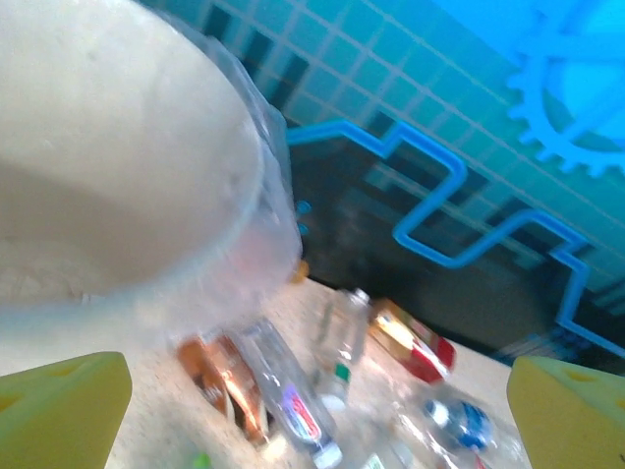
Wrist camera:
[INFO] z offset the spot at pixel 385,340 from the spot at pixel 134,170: 23.9cm.
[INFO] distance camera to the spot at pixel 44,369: 8.0cm.
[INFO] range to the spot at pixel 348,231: 54.9cm.
